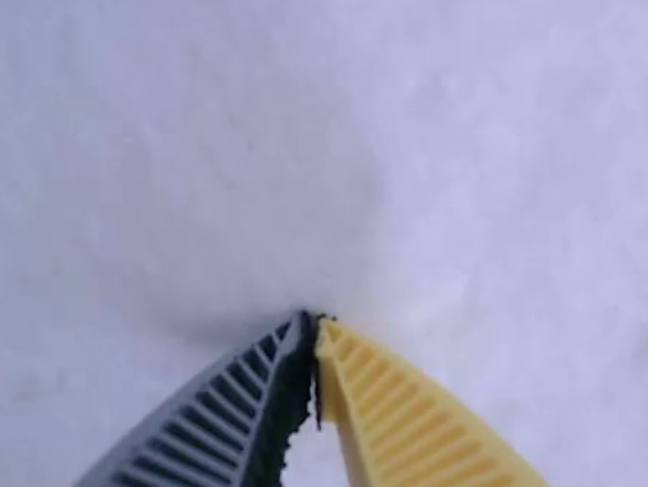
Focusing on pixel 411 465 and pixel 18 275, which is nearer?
pixel 411 465

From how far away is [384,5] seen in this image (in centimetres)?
10.9

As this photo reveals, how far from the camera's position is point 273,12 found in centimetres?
11.0

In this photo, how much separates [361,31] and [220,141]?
0.100 ft

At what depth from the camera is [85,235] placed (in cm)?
12.0

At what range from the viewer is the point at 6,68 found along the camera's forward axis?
0.113 metres

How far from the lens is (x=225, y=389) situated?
10.2 cm

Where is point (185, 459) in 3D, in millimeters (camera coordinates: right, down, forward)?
(-18, 28, 88)

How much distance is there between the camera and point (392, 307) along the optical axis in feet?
0.398

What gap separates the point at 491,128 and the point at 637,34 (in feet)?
0.095

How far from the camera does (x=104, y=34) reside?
0.365 feet

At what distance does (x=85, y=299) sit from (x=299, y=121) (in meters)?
0.050

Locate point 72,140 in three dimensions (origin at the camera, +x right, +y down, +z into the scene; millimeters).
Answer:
(-43, -18, 115)

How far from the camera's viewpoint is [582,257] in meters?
0.119

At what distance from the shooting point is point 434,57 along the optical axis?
11.1 cm

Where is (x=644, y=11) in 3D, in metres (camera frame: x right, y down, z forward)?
(0.054, -0.039, 0.109)

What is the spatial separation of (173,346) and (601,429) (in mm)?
83

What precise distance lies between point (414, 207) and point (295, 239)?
2.2cm

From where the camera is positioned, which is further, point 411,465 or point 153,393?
point 153,393
